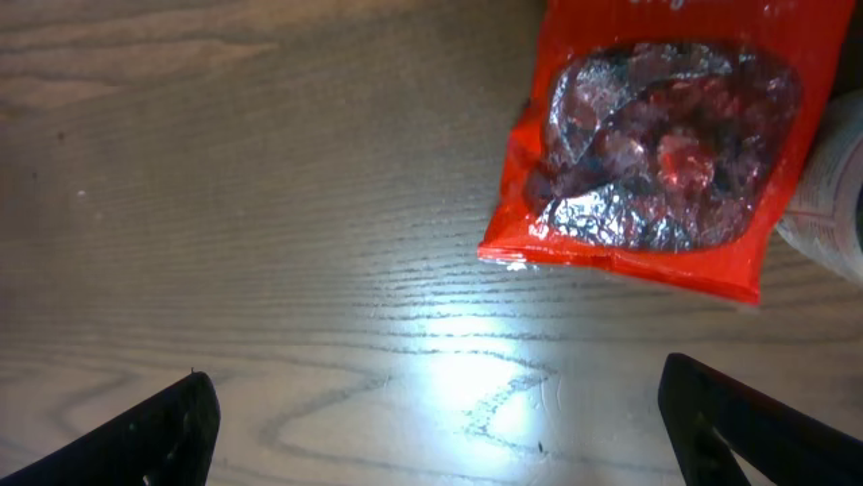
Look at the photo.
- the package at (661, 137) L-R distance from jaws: right 0.080 meters
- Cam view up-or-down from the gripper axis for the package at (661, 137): up
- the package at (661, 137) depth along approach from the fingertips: 0.080 meters
